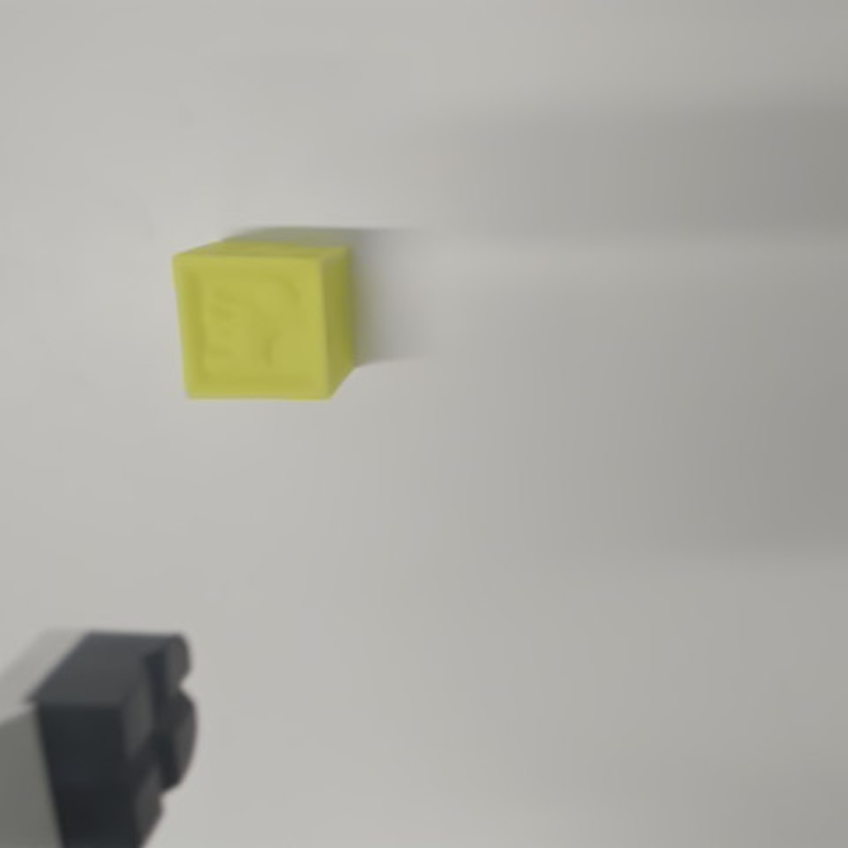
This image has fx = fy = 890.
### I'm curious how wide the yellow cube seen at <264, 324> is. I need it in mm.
~78 mm

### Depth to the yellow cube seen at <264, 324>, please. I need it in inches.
~13.4 in

